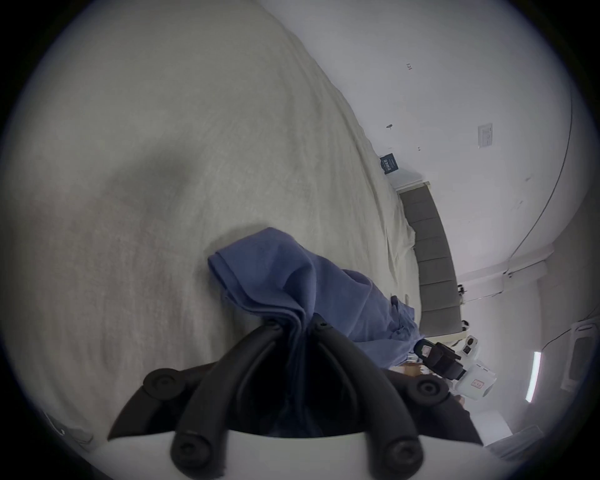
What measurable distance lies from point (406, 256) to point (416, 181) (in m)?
0.893

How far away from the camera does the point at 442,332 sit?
719 millimetres

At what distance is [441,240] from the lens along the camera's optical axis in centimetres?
95.4

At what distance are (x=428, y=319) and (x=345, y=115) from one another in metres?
1.120

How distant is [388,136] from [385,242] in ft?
3.214

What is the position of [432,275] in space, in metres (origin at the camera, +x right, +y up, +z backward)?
(0.833, -0.217, -0.900)

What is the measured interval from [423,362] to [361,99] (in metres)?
1.206

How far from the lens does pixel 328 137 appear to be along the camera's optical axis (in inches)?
10.69

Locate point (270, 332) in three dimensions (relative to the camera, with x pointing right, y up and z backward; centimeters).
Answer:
(-1.5, -4.7, -8.2)

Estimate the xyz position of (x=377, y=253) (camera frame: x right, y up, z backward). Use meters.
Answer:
(0.163, -0.027, -0.353)

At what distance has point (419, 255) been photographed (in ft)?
3.285

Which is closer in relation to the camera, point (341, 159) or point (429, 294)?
point (341, 159)

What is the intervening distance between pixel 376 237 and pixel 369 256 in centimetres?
8.3

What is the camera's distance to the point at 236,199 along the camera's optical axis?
0.125m

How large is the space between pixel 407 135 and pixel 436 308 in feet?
3.739

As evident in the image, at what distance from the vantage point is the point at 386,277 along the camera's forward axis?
0.393 metres

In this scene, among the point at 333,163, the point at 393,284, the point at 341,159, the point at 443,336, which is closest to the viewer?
the point at 333,163

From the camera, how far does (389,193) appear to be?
84.6 cm

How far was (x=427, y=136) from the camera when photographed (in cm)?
89.2

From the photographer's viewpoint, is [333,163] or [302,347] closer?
[302,347]

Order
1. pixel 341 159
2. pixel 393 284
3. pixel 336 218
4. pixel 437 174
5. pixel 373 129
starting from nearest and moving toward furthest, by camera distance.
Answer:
1. pixel 336 218
2. pixel 341 159
3. pixel 393 284
4. pixel 373 129
5. pixel 437 174

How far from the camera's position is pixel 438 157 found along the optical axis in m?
1.010

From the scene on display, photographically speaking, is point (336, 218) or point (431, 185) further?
point (431, 185)
